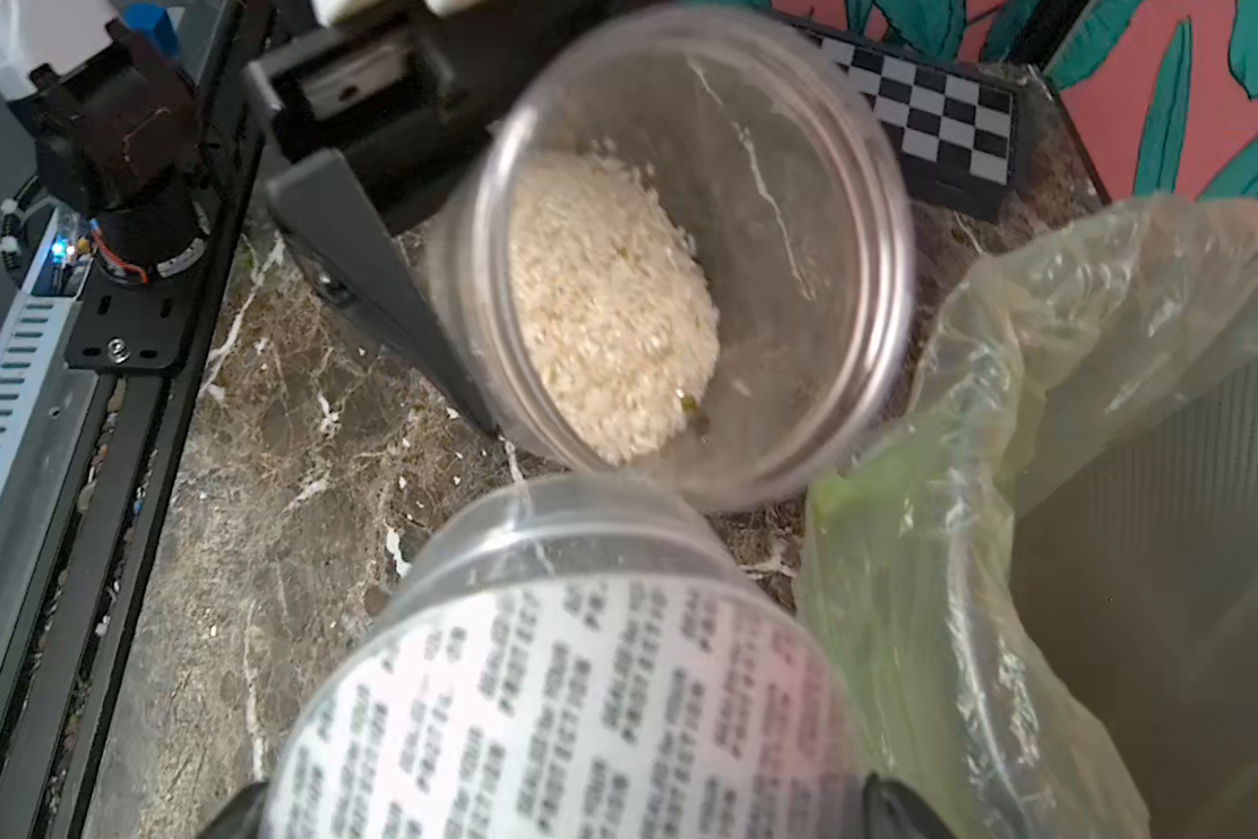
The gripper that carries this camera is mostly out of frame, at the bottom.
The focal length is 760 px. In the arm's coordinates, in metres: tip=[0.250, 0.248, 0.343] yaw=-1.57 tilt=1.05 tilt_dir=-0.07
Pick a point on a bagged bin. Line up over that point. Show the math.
Bagged bin: pixel (1233, 571)
Where the gripper would land: (568, 818)
Error right in the image ≈ 0.293 m
Error up in the image ≈ 0.104 m
Image right, in the arm's axes = (cos(yaw), sin(yaw)) = (cos(-1.57), sin(-1.57)) = (0.001, -1.000)
Image up, in the arm's axes = (-sin(yaw), cos(yaw)) = (1.000, 0.001)
Move = error right · image right + error up · image up = 0.293 · (0.001, -1.000) + 0.104 · (1.000, 0.001) = (0.104, -0.293) m
Goal = tip + move = (0.250, 0.248) + (0.104, -0.293) = (0.354, -0.045) m
Distance to move = √(0.104² + (-0.293)²) = 0.311 m
Lined up before the move (within 0.02 m)? 0.311 ≥ 0.02, so no
